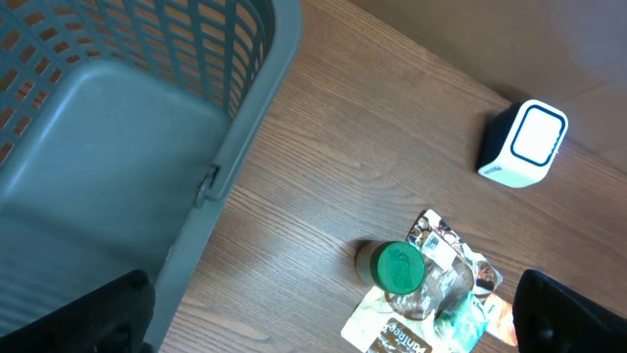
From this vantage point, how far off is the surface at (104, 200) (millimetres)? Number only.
409

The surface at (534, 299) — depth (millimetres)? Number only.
86

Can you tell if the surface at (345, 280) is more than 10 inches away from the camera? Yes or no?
Yes

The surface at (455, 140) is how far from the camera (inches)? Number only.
21.6

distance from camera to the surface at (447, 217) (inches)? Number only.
20.5

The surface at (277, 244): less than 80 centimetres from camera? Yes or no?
Yes

